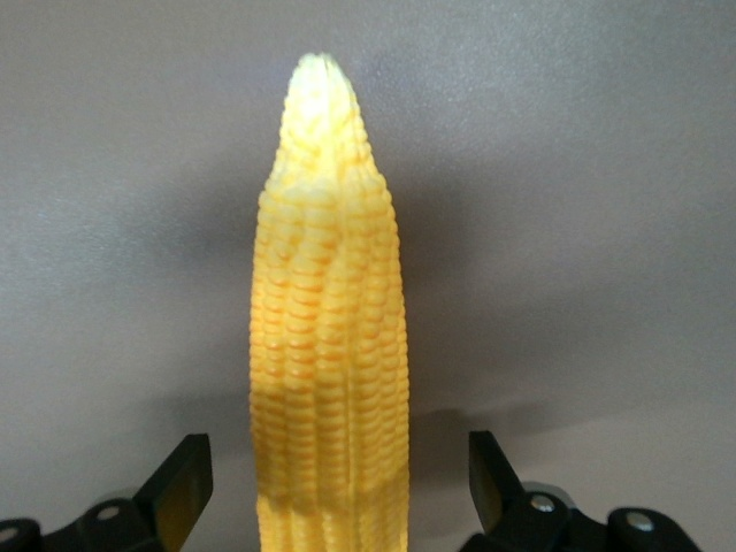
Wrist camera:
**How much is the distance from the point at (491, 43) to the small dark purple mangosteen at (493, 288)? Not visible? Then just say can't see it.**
can't see it

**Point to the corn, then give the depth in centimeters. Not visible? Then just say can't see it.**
(328, 345), 12.3 cm

